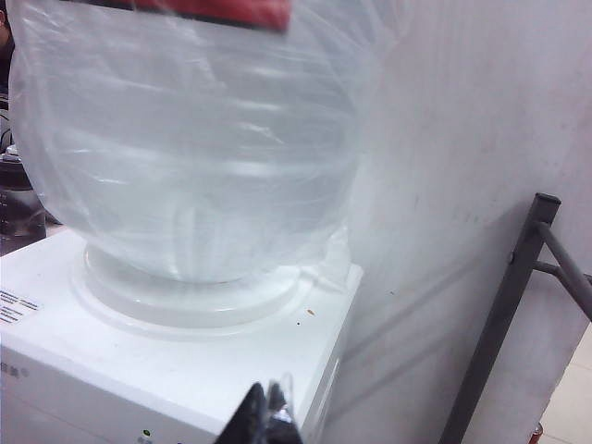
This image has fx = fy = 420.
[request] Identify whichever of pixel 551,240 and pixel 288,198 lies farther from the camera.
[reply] Seen from the camera, of pixel 551,240 and pixel 288,198 the further one is pixel 551,240.
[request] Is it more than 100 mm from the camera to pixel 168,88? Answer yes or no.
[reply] Yes
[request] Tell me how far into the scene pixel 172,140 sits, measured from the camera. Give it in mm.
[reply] From the viewpoint of this photo, pixel 172,140 is 238 mm away.
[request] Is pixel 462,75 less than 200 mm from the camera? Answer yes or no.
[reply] No
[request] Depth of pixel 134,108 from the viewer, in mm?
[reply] Relative to the camera, pixel 134,108 sits at a depth of 232 mm.
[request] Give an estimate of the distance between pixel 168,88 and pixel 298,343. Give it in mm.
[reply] The distance separating pixel 168,88 and pixel 298,343 is roughly 209 mm.
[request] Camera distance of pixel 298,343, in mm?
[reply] From the lens, pixel 298,343 is about 331 mm away.
